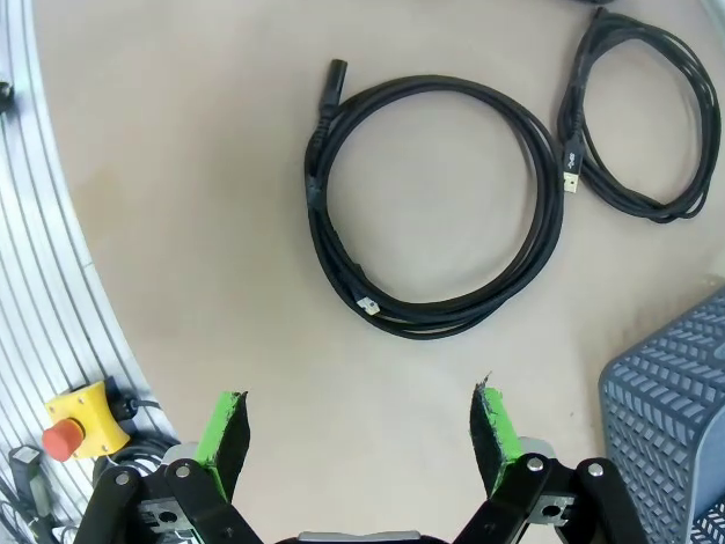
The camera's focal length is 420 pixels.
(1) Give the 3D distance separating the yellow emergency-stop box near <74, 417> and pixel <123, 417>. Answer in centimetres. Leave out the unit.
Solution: 5.6
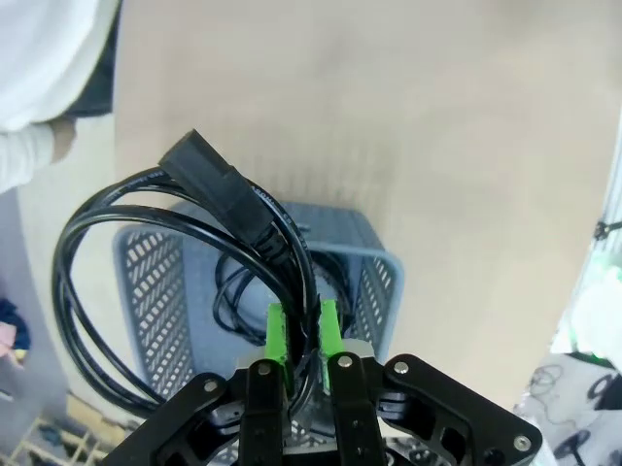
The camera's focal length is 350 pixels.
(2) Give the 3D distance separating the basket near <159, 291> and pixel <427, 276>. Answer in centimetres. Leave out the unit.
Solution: 29.0
